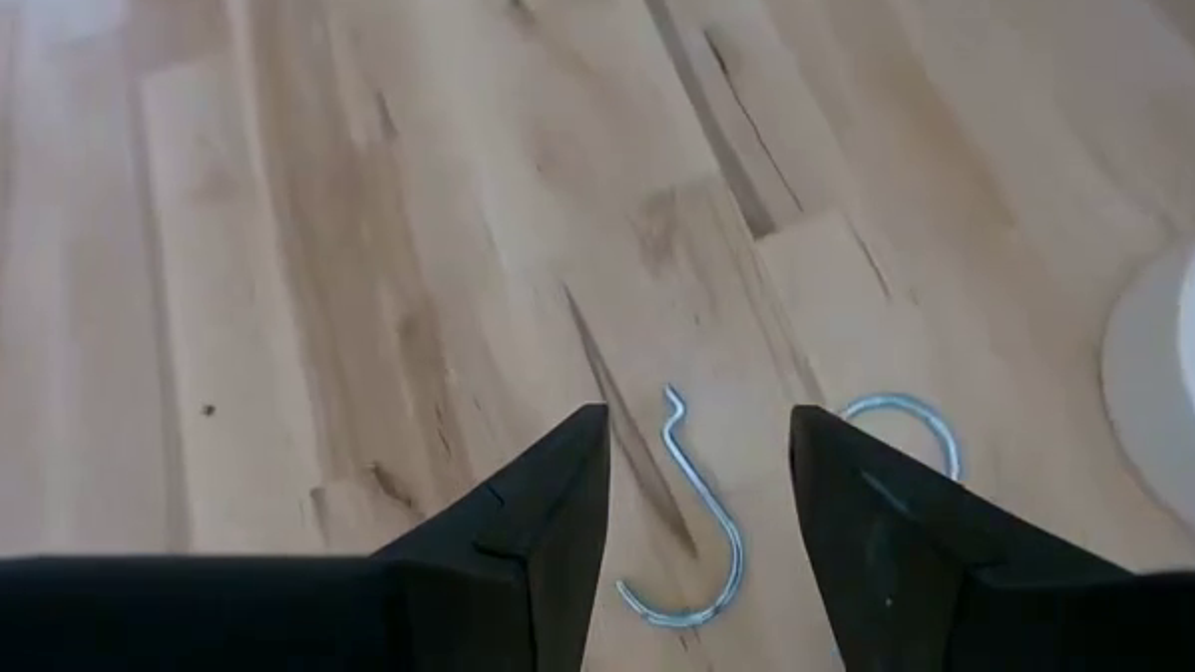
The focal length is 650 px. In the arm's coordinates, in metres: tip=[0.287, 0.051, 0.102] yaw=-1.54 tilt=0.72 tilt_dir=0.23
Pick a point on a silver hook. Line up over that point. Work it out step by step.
Silver hook: at (689, 619)
Going straight down, the gripper lands at: (728, 482)
Gap right in the picture ≈ -0.013 m
Gap up in the picture ≈ -0.041 m
Picture right, in the arm's axes = (cos(yaw), sin(yaw)) = (cos(-1.54), sin(-1.54)) = (0.031, -1.000)
Picture up, in the arm's axes = (-sin(yaw), cos(yaw)) = (1.000, 0.031)
Move = gap right × picture right + gap up × picture up = -0.013 × (0.031, -1.000) + (-0.041) × (1.000, 0.031) = (-0.041, 0.012) m
Goal = tip + move = (0.287, 0.051) + (-0.041, 0.012) = (0.246, 0.063) m
Length of the move = √((-0.041)² + 0.012²) = 0.043 m
Lined up already (within 0.02 m)? 0.043 ≥ 0.02, so no
